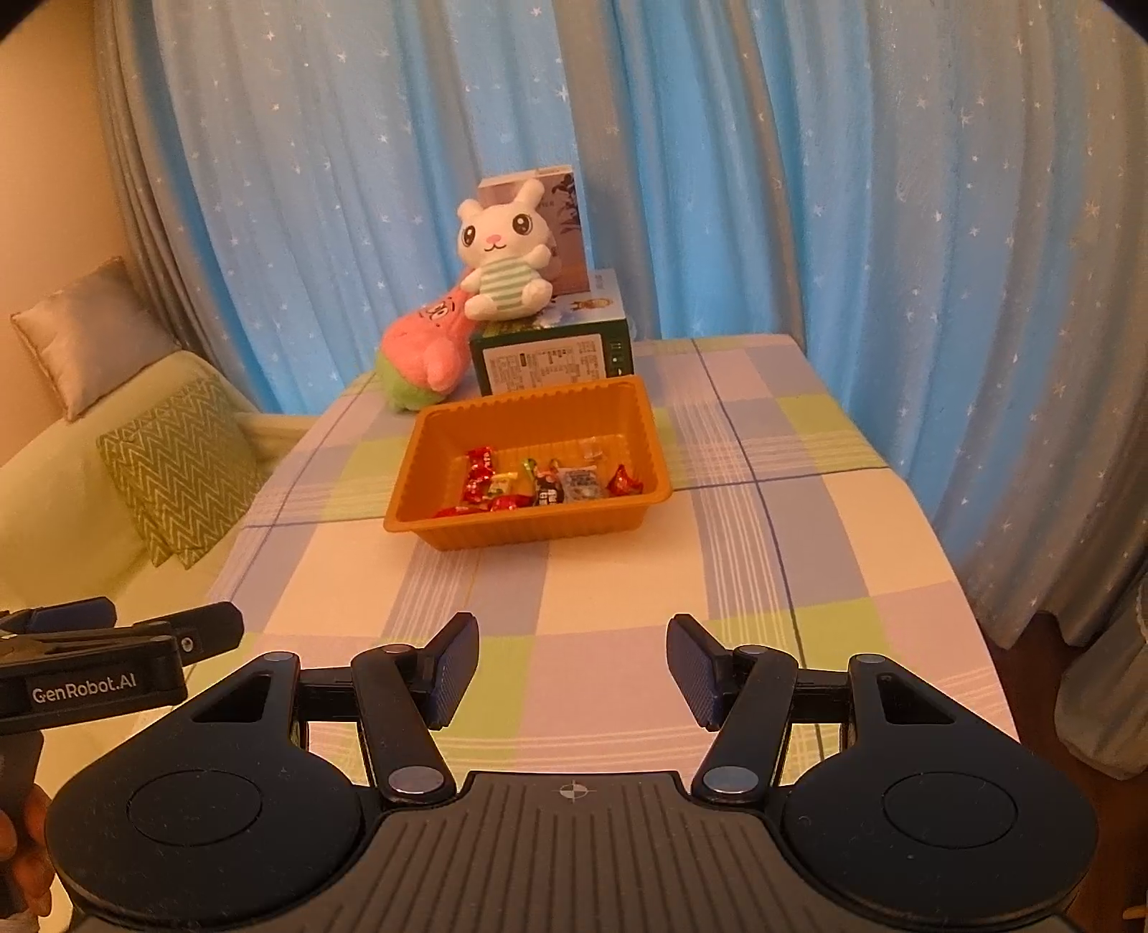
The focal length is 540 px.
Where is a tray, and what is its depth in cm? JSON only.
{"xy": [539, 423], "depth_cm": 63.2}
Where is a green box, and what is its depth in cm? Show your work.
Location: (580, 338)
Opposite edges: (470, 345), (627, 320)
Size in pixels = √((627 − 470)² + (345 − 320)²) = 159 px
True size ≈ 19.7 cm
Distance = focal length × true size ÷ size in pixels = 540 × 19.7 ÷ 159 = 66.9 cm
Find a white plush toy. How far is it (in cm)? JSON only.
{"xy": [500, 237], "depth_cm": 60.8}
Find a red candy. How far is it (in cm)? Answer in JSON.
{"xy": [619, 481], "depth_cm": 54.3}
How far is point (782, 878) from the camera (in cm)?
4.0
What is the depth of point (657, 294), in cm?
90.0
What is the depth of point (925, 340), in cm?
74.7
